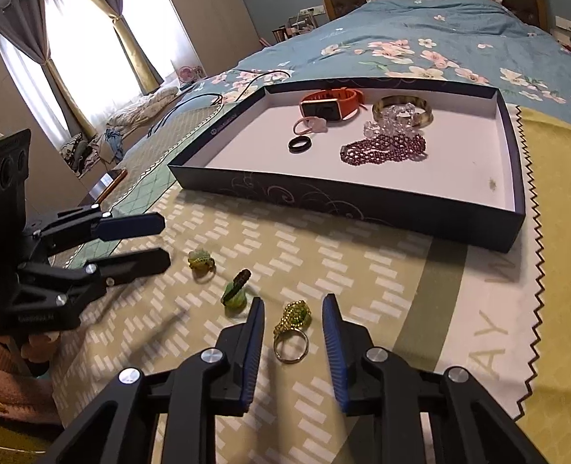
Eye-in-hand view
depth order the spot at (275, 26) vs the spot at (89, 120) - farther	The spot at (275, 26).
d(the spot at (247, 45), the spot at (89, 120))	1761 millimeters.
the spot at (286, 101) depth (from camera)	341 millimeters.
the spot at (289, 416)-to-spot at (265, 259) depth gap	70 millimeters.
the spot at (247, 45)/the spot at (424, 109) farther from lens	The spot at (247, 45).
